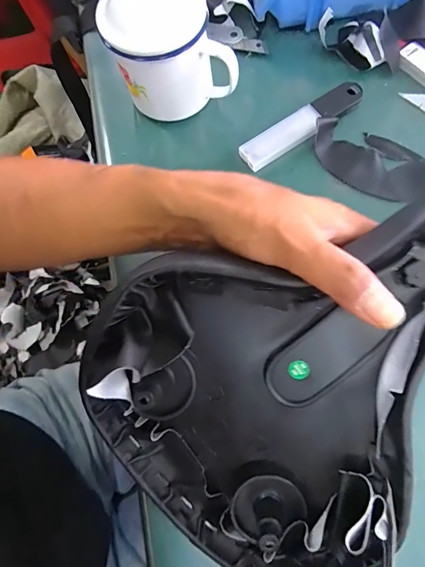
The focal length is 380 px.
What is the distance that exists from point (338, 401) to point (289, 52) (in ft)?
1.128

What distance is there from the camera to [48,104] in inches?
29.81

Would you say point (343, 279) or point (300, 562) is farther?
point (300, 562)

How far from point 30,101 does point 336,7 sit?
704 millimetres

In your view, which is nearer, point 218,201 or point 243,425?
point 218,201

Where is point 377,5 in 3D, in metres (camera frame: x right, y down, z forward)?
(0.170, -0.286, 0.361)

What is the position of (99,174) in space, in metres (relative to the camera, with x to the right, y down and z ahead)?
(-0.064, -0.062, 0.219)

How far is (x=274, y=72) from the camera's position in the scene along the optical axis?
1.187ft

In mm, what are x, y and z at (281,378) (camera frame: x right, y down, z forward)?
(36, 49, 202)

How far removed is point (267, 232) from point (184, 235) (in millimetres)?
55

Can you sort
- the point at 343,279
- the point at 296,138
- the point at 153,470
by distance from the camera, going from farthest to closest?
the point at 296,138 → the point at 153,470 → the point at 343,279

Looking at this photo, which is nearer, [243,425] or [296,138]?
[243,425]

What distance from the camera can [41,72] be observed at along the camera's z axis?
775 millimetres

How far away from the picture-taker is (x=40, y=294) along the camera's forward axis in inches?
28.34

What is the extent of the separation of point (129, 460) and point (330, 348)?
0.422ft

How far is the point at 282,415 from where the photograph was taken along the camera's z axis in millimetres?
212

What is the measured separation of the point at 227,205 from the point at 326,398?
11.3 centimetres

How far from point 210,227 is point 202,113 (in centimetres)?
21.2

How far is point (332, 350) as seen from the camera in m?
0.196

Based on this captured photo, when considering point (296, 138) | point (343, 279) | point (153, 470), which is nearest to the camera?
point (343, 279)

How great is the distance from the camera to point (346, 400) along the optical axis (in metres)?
0.202

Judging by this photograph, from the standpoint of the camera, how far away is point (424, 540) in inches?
10.16

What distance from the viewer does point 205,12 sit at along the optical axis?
11.22 inches
